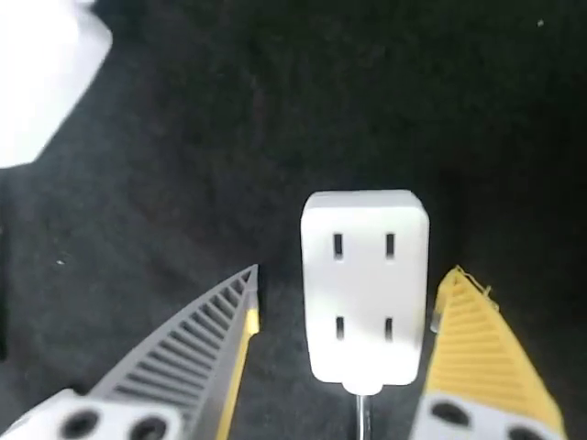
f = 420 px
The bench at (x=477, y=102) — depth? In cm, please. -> 10.4 centimetres.
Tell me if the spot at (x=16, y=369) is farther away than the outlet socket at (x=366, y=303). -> Yes.
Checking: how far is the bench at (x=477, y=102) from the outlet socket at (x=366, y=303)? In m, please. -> 0.058 metres.
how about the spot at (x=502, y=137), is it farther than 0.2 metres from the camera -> No.
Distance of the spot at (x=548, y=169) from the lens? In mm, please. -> 105 millimetres.
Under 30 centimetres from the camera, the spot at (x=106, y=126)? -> Yes.
